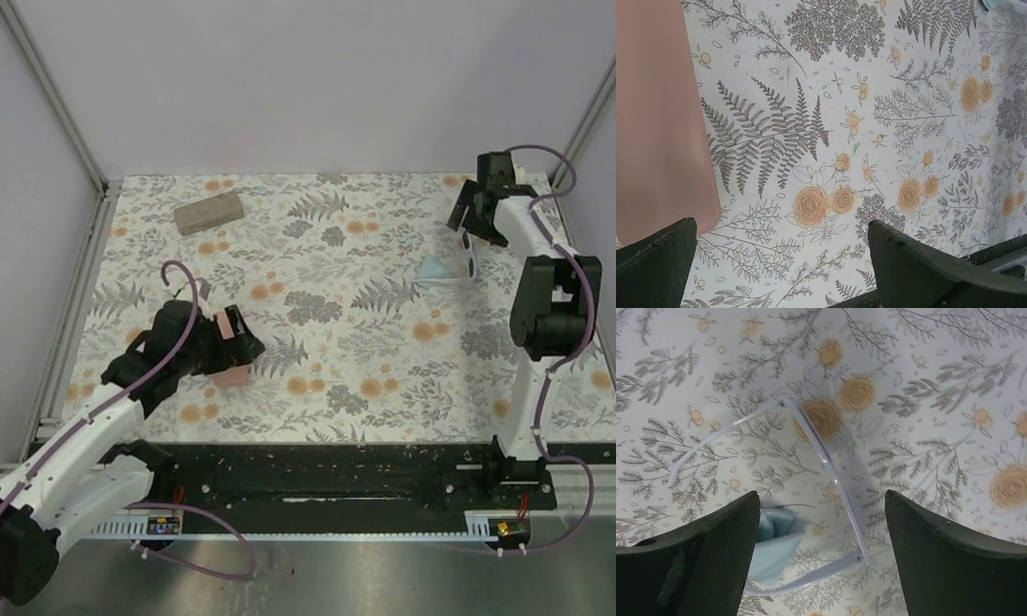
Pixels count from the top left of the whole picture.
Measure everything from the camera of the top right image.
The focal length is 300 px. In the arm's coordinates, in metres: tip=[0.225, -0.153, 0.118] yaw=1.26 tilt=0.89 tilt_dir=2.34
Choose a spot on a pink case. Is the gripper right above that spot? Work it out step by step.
Pink case: pixel (638, 114)
Going straight down, the gripper lands at: (714, 196)
Error right in the image ~ -0.056 m
Error up in the image ~ 0.058 m
Image right, in the arm's axes = (cos(yaw), sin(yaw)) = (cos(1.26), sin(1.26)) = (0.306, 0.952)
Image up, in the arm's axes = (-sin(yaw), cos(yaw)) = (-0.952, 0.306)
Move = error right * image right + error up * image up = -0.056 * (0.306, 0.952) + 0.058 * (-0.952, 0.306) = (-0.072, -0.036) m
Goal = tip + move = (0.225, -0.153) + (-0.072, -0.036) = (0.153, -0.189) m
Distance to move = sqrt((-0.072)**2 + (-0.036)**2) = 0.080 m
Lined up (within 0.02 m)? 0.080 >= 0.02, so no
